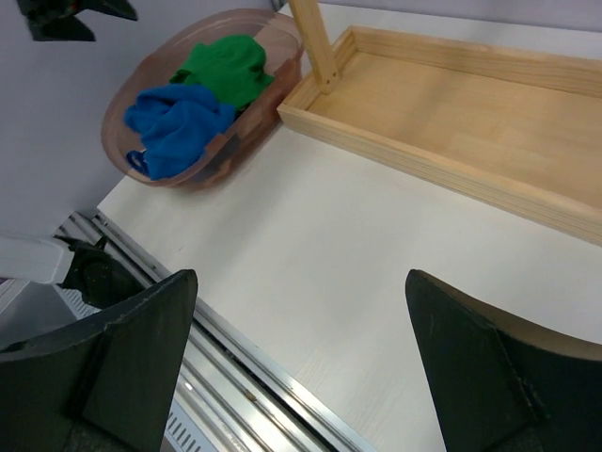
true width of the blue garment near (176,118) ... 20 cm
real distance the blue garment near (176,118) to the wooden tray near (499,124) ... 50 cm
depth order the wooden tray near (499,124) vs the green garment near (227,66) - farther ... the green garment
